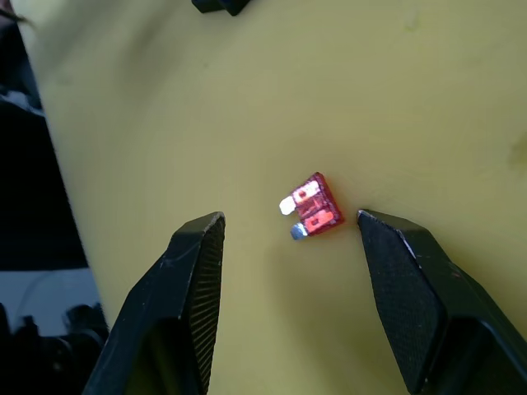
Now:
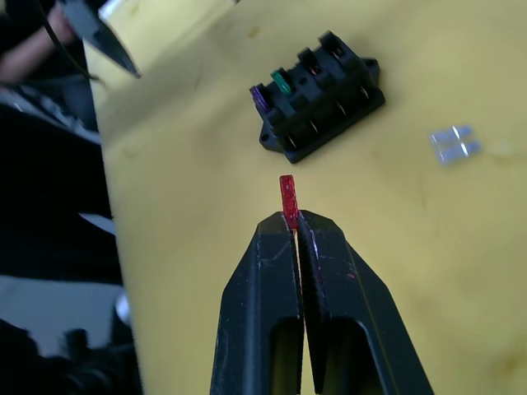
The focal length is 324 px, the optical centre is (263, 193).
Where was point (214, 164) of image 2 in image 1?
[145, 52]
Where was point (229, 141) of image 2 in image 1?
[158, 22]
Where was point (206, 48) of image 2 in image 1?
out of view
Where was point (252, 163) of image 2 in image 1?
[185, 34]
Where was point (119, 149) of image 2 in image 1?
[54, 81]
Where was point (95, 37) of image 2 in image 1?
out of view
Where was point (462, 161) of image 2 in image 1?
out of view
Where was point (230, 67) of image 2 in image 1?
out of view
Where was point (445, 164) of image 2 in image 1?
out of view
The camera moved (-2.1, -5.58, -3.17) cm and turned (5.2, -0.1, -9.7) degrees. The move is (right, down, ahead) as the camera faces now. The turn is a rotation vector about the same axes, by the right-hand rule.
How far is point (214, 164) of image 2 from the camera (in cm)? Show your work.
In image 1: (145, 52)
Lens distortion: small
Corrected for the turn = (145, 52) rotated by (-5.2, 0.1, 9.7) degrees = (172, 69)
Parallax in y = 69 - 164 = -95 px
Pixels from centre = 69 - 193 = -124 px
Depth = (focal length · move down - pixels from centre · move ahead) / parallax = (324 · (-5.58) - (-124) · (-3.17)) / (-95) = (-1807.92 - 393.08) / (-95) = -2201 / (-95) = 23.2 cm
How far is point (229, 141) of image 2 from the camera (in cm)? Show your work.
In image 1: (158, 22)
Lens distortion: small
Corrected for the turn = (158, 22) rotated by (-5.2, 0.1, 9.7) degrees = (190, 44)
Parallax in y = 44 - 141 = -97 px
Pixels from centre = 44 - 193 = -149 px
Depth = (focal length · move down - pixels from centre · move ahead) / parallax = (324 · (-5.58) - (-149) · (-3.17)) / (-97) = (-1807.92 - 472.33) / (-97) = -2280.25 / (-97) = 23.5 cm
